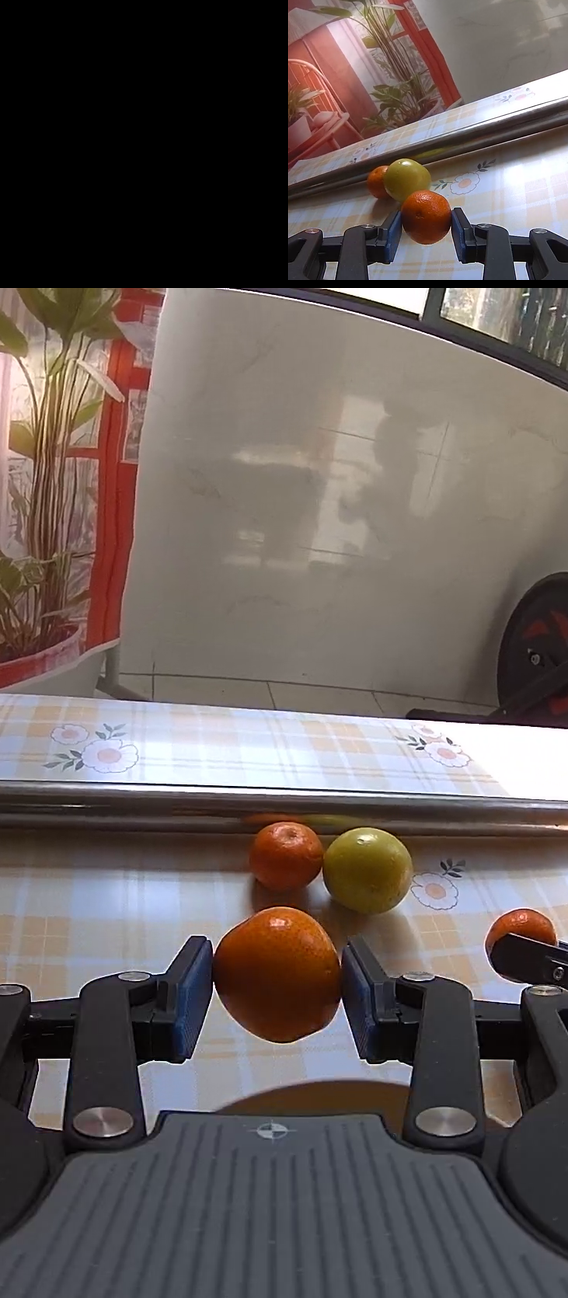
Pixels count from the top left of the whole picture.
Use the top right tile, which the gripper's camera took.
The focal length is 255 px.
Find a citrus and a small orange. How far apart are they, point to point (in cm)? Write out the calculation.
Citrus: pixel (406, 179), depth ≈ 24.4 cm
Small orange: pixel (377, 182), depth ≈ 28.1 cm
Offset across the image ≈ 3.7 cm
Depth offset = 28.1 − 24.4 = 3.7 cm
Distance = √(offset across the image² + depth offset²) = √(3.7² + 3.7²) = 5.2 cm
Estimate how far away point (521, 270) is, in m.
0.140
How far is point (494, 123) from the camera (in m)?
0.258
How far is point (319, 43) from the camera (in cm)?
84.0
